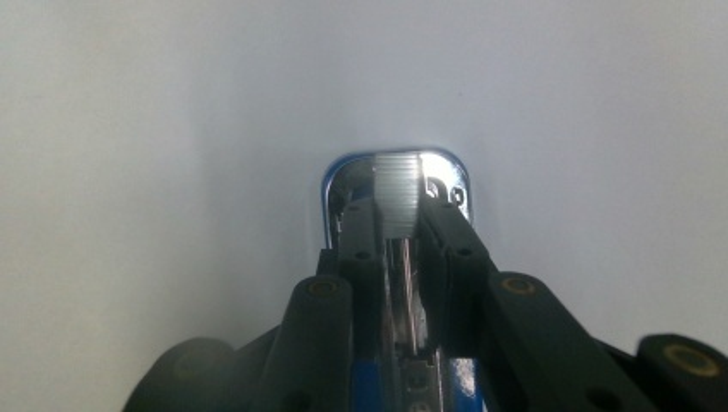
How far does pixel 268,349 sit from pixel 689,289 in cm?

16.8 cm or so.

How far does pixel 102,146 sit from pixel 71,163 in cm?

1.5 cm or so.

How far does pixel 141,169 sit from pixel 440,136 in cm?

12.5 cm or so.

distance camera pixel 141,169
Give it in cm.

Approximately 15.5 cm.

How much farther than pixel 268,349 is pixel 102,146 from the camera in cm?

9.2 cm farther.

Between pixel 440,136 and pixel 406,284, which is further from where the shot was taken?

Pixel 440,136 sits farther back.

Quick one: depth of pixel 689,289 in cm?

That's 14.7 cm.

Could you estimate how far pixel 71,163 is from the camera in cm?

The camera is 15.6 cm from pixel 71,163.

